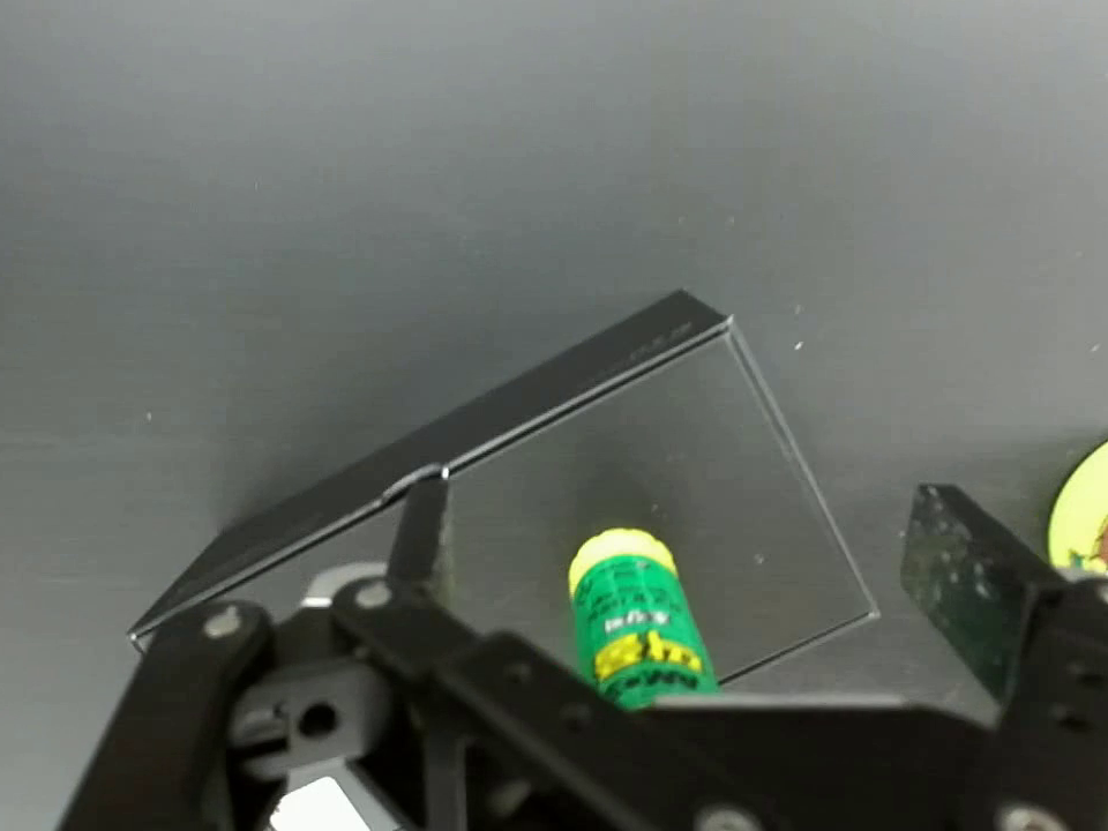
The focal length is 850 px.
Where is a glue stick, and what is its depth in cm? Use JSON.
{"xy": [638, 623], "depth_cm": 20.0}
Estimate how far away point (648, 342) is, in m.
0.256
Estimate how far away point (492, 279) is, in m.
0.302
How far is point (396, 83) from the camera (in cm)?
28.5
